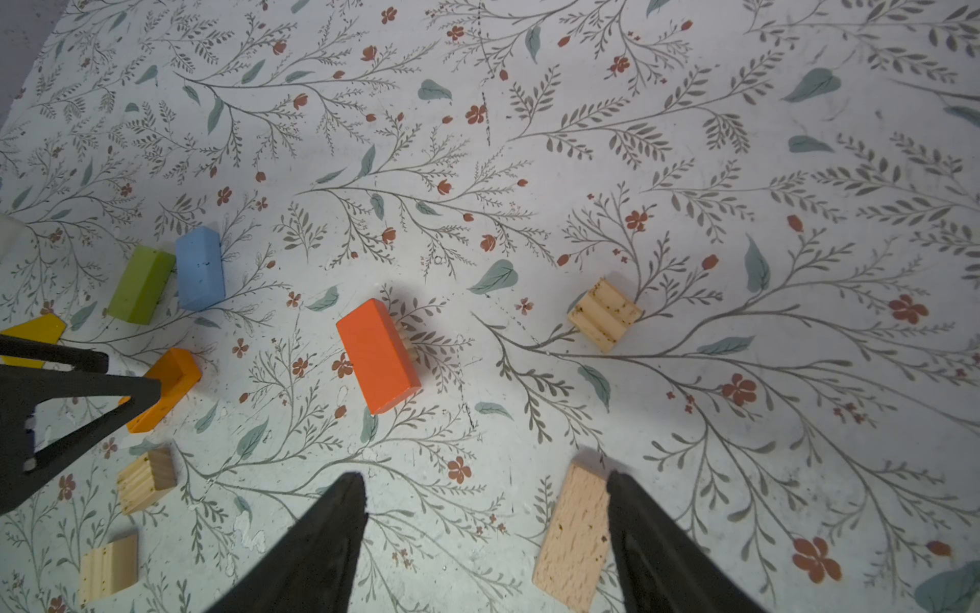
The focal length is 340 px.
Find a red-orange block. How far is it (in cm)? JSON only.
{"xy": [378, 355], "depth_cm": 20.5}
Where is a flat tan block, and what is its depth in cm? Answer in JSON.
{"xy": [573, 535], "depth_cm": 17.5}
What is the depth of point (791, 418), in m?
0.177
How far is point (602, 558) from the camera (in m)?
0.171
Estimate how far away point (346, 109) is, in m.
0.297
